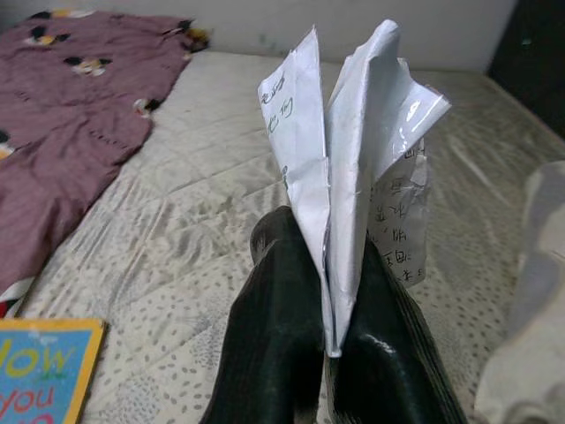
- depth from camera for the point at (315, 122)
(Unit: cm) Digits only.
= 7.5
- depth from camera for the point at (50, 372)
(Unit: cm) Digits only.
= 42.2
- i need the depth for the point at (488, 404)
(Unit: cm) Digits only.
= 41.8
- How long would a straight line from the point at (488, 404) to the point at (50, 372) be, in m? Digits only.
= 0.511
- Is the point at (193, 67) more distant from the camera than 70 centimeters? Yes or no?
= Yes.
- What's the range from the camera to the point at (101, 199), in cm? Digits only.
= 66.6
